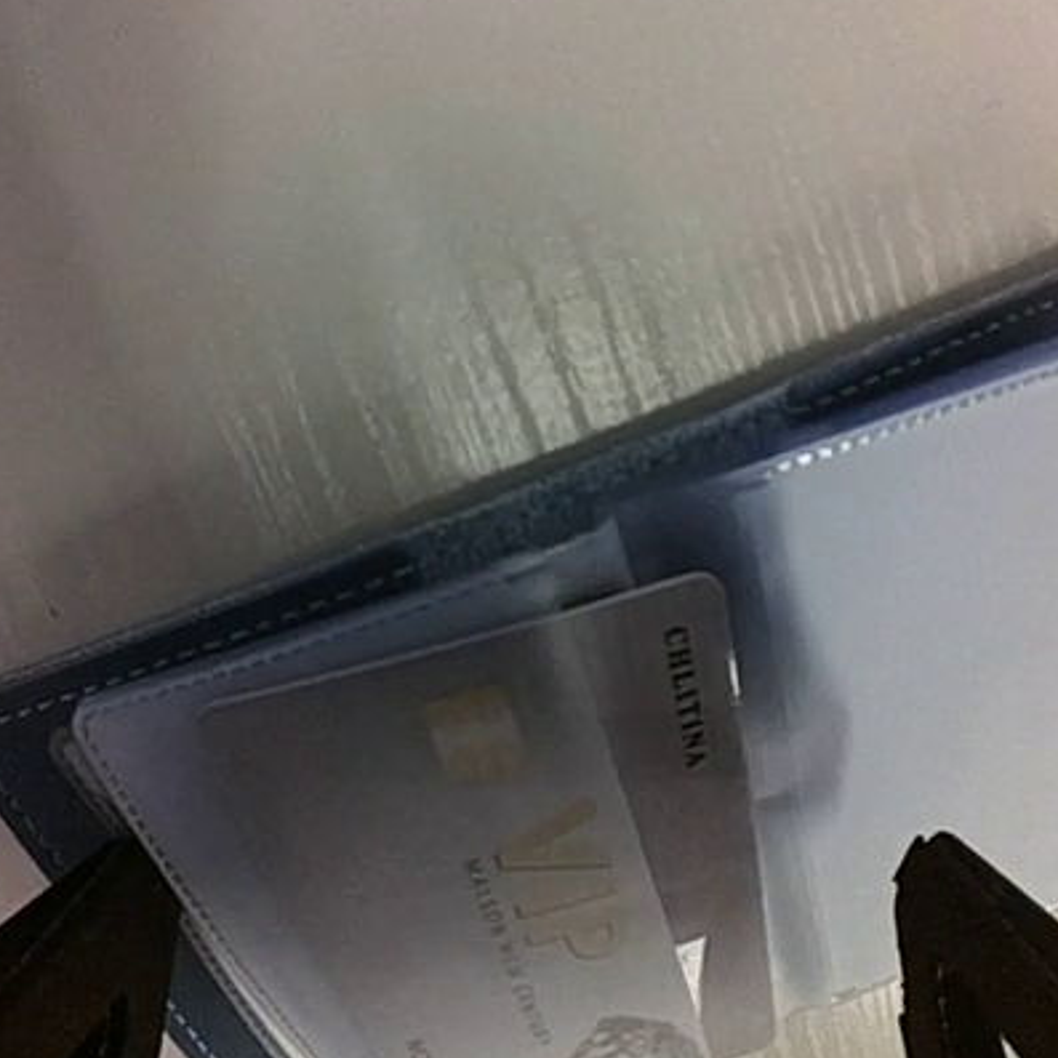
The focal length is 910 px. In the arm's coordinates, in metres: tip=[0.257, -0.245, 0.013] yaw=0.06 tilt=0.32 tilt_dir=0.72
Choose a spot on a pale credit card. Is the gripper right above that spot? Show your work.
Pale credit card: pixel (427, 803)
Going straight down, the gripper lands at: (518, 881)
Error right in the image ≈ -0.010 m
Error up in the image ≈ 0.013 m
Image right, in the arm's axes = (cos(yaw), sin(yaw)) = (cos(0.06), sin(0.06)) = (0.998, 0.060)
Image up, in the arm's axes = (-sin(yaw), cos(yaw)) = (-0.060, 0.998)
Move = error right × image right + error up × image up = -0.010 × (0.998, 0.060) + 0.013 × (-0.060, 0.998) = (-0.011, 0.012) m
Target = tip + move = (0.257, -0.245) + (-0.011, 0.012) = (0.246, -0.233) m
Distance to move = √((-0.011)² + 0.012²) = 0.016 m
Lined up (within 0.02 m)? 0.016 < 0.02, so yes
